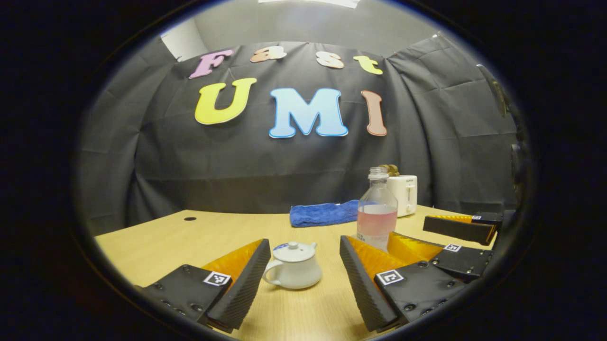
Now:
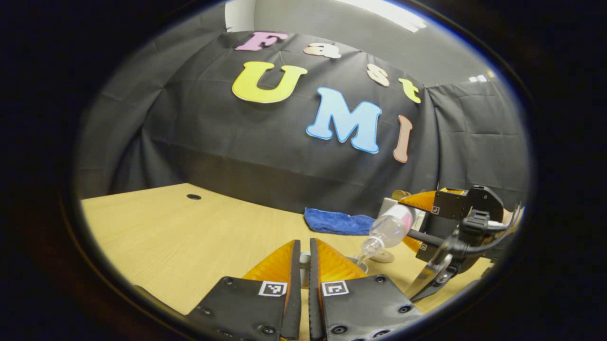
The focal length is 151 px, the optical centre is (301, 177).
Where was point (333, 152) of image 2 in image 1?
[301, 147]
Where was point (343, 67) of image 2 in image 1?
[291, 64]
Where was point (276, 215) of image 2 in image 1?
[263, 219]
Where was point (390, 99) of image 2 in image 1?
[347, 79]
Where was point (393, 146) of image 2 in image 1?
[365, 122]
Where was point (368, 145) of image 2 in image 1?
[335, 129]
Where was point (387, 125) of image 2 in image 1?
[351, 104]
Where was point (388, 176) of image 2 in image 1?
[371, 153]
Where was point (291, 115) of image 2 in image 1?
[253, 124]
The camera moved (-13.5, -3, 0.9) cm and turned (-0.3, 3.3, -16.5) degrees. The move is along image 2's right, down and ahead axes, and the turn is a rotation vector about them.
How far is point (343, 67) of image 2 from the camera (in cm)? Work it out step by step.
Match in image 1: (291, 64)
Lens distortion: too large to triangulate
Depth by eye ≈ 68.5 cm
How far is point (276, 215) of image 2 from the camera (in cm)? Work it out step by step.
Match in image 1: (263, 219)
Lens distortion: too large to triangulate
Depth by eye ≈ 54.6 cm
